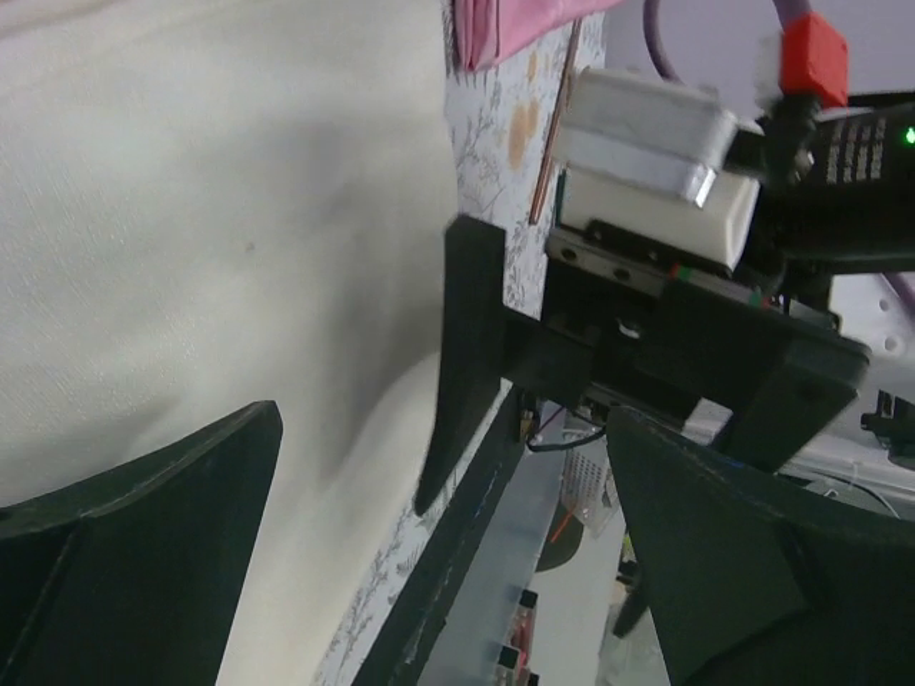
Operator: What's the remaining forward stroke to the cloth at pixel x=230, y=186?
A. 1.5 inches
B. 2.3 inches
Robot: B
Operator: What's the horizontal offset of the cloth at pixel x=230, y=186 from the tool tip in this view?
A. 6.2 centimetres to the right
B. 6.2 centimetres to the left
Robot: B
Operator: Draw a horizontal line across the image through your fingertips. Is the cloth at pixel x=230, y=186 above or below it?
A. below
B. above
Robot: B
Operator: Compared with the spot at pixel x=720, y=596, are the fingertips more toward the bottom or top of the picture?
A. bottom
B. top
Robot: B
